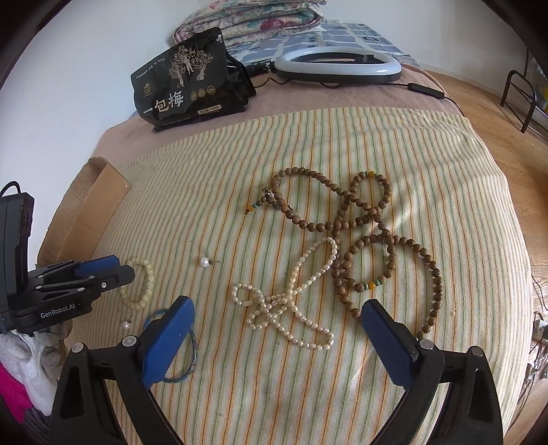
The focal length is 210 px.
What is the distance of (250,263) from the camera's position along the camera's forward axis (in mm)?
168

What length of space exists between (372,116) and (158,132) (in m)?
0.40

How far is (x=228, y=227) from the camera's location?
189 mm

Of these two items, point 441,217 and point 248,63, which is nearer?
point 441,217

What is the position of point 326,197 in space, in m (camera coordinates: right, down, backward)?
(0.044, -0.035, -0.176)

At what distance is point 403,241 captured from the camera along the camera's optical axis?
13.9 cm

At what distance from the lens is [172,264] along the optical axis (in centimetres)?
18.9

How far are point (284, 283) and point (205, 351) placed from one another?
8.6 centimetres

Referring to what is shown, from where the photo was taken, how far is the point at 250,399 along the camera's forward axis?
12.2 cm

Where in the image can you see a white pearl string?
[291,301]

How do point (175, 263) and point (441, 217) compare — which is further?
point (175, 263)

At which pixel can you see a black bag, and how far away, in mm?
(192, 85), 258 mm

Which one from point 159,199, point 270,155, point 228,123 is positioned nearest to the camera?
point 270,155

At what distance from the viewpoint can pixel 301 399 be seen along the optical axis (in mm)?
114

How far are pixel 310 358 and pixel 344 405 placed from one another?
4.5cm

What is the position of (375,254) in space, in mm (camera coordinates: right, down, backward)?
(74, 12, -145)

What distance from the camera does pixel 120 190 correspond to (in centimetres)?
26.3

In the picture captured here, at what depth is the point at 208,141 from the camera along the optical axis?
0.873 feet

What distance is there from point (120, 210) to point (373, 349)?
1.178 feet
